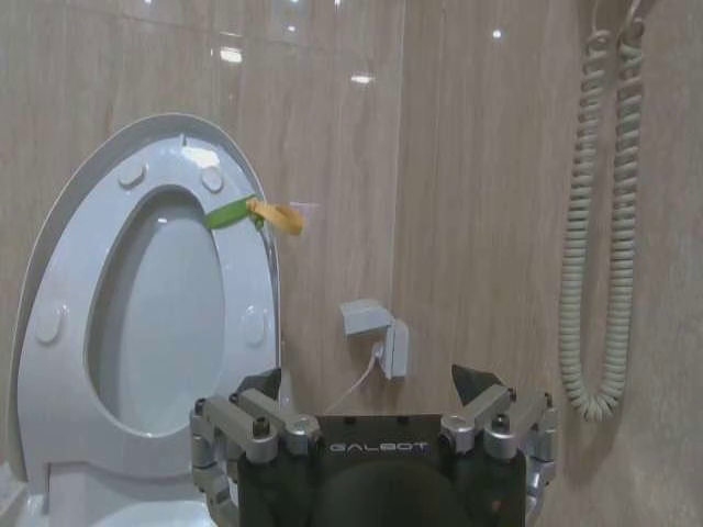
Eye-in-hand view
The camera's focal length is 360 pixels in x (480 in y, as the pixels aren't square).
distance from camera to point (394,349)? A rough figure will do.
around 86 cm
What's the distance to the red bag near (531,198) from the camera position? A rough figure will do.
I'd need a view that shows the red bag, and this one doesn't.
How much distance separates the camera from point (357,385)? A rough figure will do.
around 95 cm
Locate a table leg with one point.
I don't see any table leg in this image.
